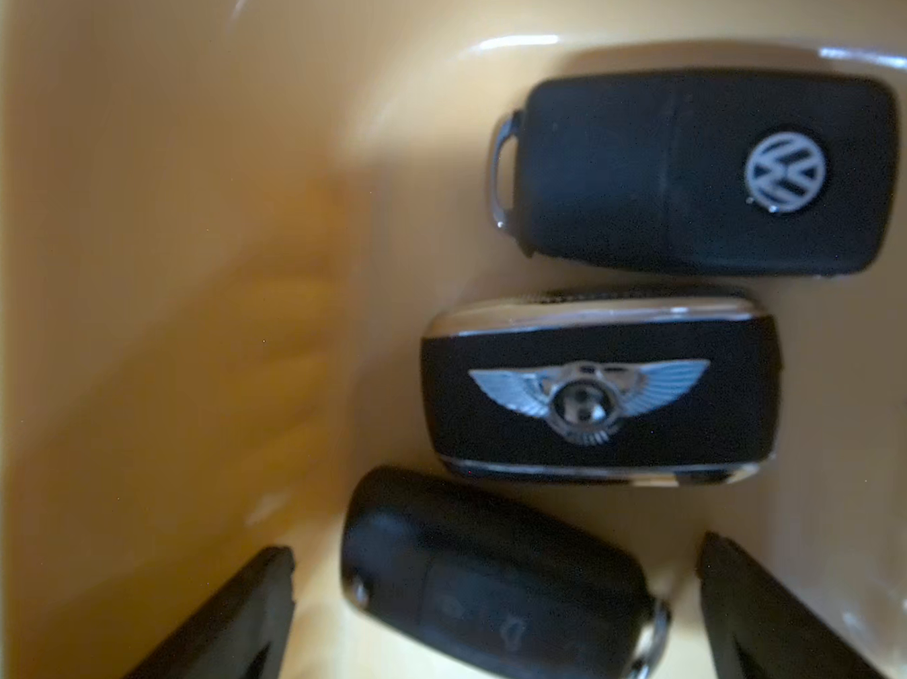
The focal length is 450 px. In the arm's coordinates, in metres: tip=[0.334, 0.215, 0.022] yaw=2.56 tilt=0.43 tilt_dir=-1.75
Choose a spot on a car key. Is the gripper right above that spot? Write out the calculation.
Car key: pixel (493, 598)
Spot straight below the gripper: (489, 567)
Error right in the image: about 0.002 m
Error up in the image: about -0.003 m
Image right, in the arm's axes = (cos(yaw), sin(yaw)) = (cos(2.56), sin(2.56)) = (-0.836, 0.549)
Image up, in the arm's axes = (-sin(yaw), cos(yaw)) = (-0.549, -0.836)
Move = error right * image right + error up * image up = 0.002 * (-0.836, 0.549) + (-0.003) * (-0.549, -0.836) = (0.000, 0.004) m
Target = tip + move = (0.334, 0.215) + (0.000, 0.004) = (0.334, 0.219) m
Distance to move = sqrt(0.000^2 + 0.004^2) = 0.004 m
Lined up (within 0.02 m)? 0.004 < 0.02, so yes
